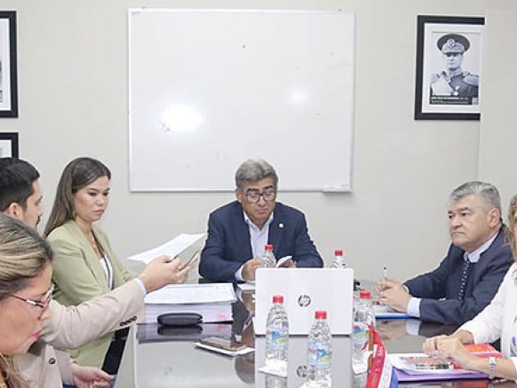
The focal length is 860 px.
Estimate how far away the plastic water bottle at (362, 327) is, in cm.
266.6
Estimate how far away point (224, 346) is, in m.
2.715
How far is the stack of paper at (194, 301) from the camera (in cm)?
331.6
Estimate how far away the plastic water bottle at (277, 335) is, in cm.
245.3
